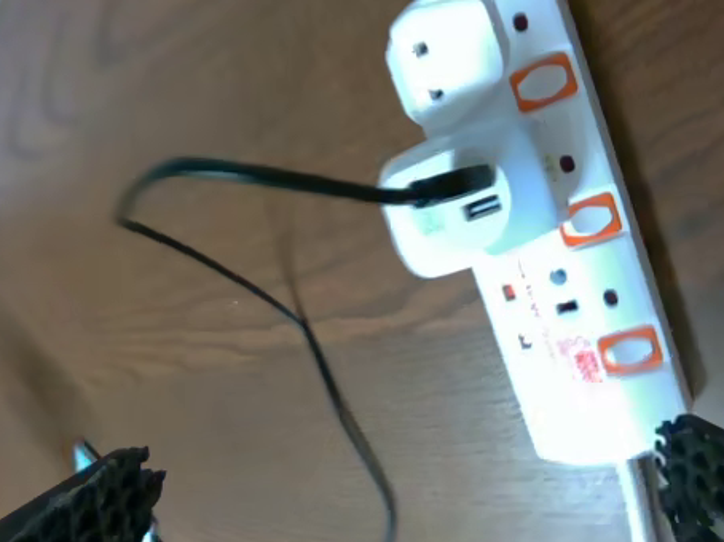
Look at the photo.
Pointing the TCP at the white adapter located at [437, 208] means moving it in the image up.
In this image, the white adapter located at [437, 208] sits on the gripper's right.
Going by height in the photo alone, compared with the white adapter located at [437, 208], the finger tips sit lower.
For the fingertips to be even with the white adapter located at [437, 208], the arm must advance 116 millimeters.
